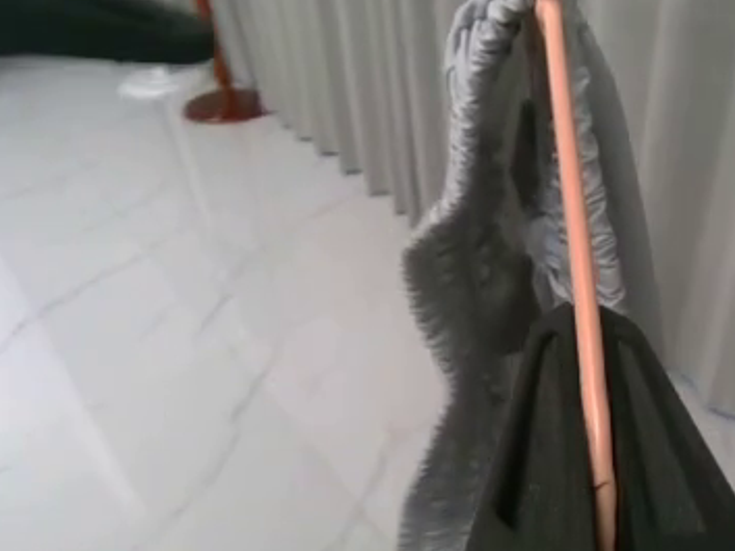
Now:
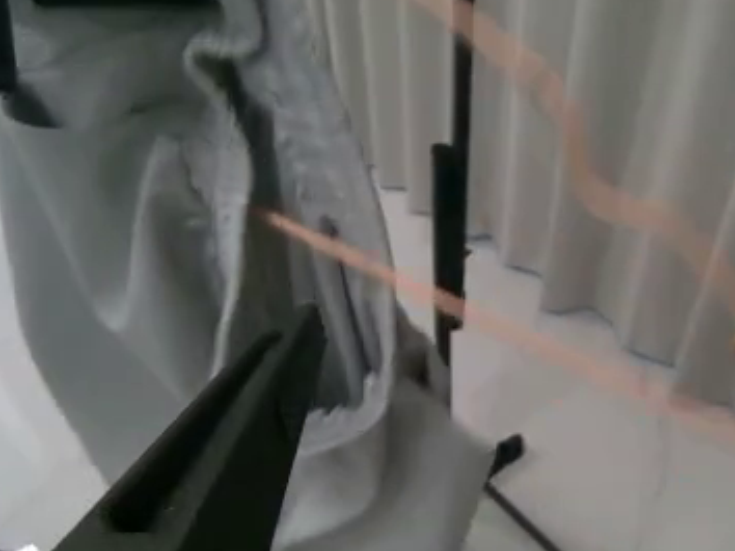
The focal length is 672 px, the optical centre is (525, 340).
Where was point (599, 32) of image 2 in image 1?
[675, 94]
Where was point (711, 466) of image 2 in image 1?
out of view
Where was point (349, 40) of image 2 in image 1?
[431, 112]
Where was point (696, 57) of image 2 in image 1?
out of view
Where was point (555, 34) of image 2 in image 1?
[631, 98]
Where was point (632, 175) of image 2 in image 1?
[711, 232]
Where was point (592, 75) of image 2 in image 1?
[669, 136]
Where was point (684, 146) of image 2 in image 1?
out of view
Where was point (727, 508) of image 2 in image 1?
out of view
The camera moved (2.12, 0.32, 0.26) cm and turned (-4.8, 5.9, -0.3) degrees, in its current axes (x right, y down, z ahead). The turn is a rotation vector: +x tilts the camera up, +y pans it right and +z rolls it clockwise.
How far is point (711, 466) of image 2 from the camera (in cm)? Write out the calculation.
In image 1: out of view, so can't triangulate
Estimated depth ≈ 141.0 cm
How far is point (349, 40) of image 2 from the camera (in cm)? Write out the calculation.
In image 1: (431, 112)
Lens distortion: small
With the camera's turn undone = (431, 112) rotated by (4.8, -5.9, 0.3) degrees = (356, 41)
Disparity in x = 356 − 349 = 7 px, too small to triangulate
Estimated depth ≈ 186.1 cm
